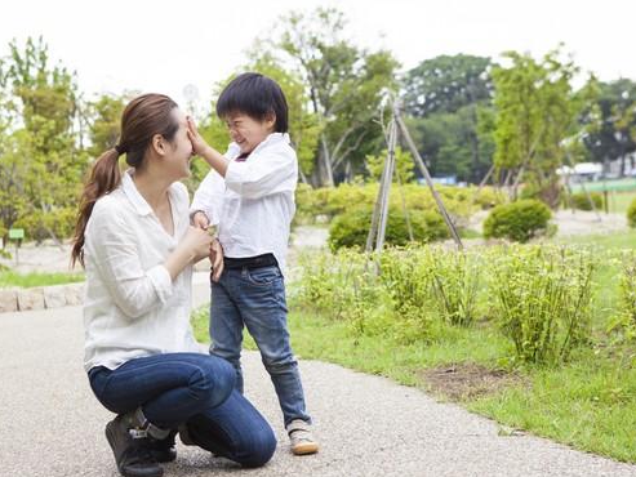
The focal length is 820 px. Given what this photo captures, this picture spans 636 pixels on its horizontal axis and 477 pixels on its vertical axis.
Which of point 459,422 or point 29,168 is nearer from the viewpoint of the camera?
point 459,422

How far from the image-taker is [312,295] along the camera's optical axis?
280 inches

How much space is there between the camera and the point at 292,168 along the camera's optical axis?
9.60 feet

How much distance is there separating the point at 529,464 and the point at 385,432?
0.66 m

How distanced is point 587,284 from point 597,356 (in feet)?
1.29

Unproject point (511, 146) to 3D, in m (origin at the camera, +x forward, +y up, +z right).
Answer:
(21.05, 2.33, 4.89)

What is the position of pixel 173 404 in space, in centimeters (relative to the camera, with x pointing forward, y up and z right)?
(261, -53, -46)

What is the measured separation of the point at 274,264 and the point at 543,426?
130cm

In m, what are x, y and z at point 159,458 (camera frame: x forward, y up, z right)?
(2.96, -0.80, -0.58)

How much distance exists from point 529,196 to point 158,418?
1994cm

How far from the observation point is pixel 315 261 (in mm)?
7281

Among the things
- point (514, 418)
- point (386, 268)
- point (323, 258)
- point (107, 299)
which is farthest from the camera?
point (323, 258)

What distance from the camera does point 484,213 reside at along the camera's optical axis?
22995mm

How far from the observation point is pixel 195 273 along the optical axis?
11.9 meters

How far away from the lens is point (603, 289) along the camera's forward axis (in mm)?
6364

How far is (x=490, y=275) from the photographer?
4.84 meters

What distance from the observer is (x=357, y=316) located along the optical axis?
19.1ft

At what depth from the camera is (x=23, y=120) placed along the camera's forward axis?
65.9 ft

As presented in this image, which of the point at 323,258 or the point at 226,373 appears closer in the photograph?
the point at 226,373

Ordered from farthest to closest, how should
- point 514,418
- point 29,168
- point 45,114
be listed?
point 45,114
point 29,168
point 514,418

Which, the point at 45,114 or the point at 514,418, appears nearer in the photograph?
the point at 514,418

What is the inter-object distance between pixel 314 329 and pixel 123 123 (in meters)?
3.64

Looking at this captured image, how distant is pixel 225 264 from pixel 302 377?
1.79 metres
